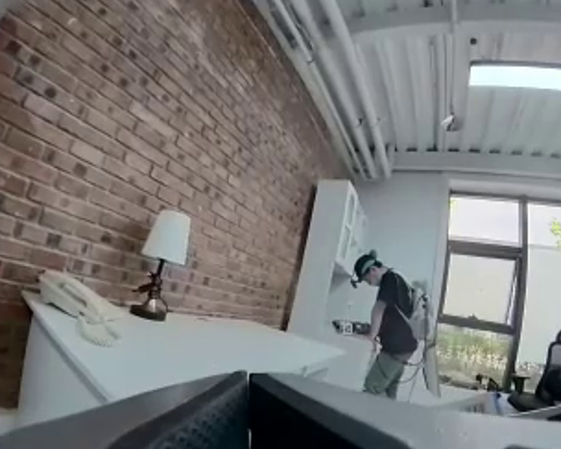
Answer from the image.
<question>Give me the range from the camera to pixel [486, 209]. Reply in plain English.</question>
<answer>The scene depth at pixel [486, 209] is 3.07 m.</answer>
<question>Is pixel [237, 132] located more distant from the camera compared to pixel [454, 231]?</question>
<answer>No</answer>
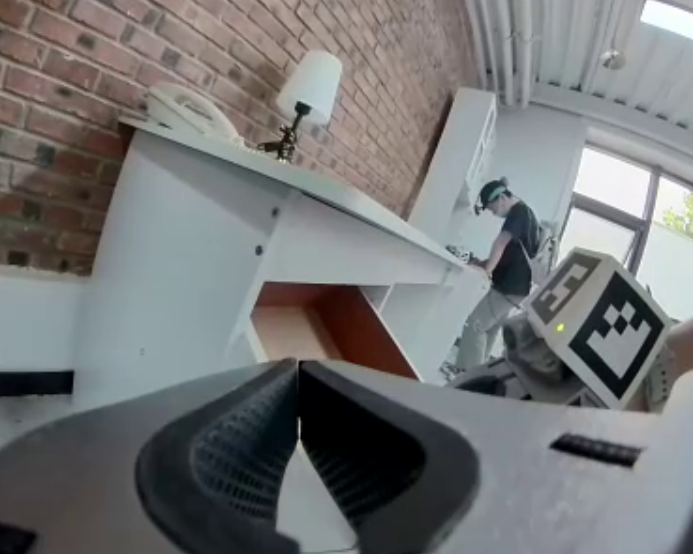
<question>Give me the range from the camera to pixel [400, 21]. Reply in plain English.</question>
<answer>The scene depth at pixel [400, 21] is 0.99 m.</answer>
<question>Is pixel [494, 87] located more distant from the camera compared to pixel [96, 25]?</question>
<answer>Yes</answer>
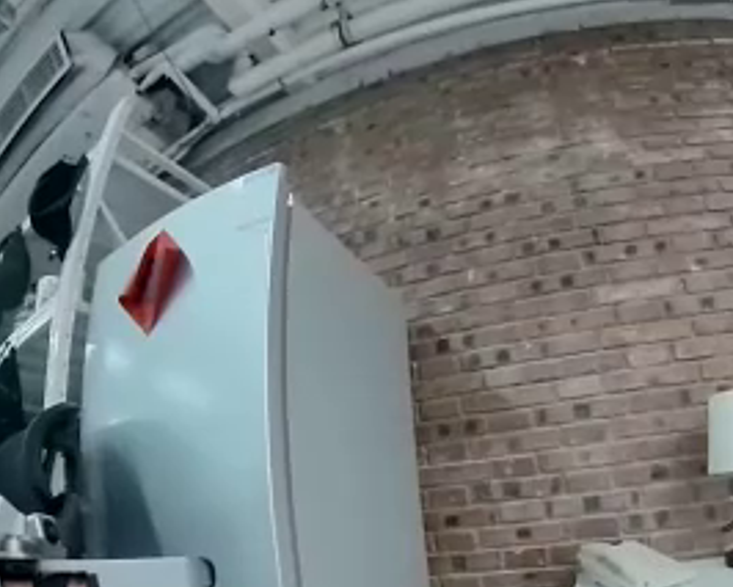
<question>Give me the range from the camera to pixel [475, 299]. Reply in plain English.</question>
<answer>The scene depth at pixel [475, 299] is 1.14 m.</answer>
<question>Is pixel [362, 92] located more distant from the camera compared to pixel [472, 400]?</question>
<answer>Yes</answer>
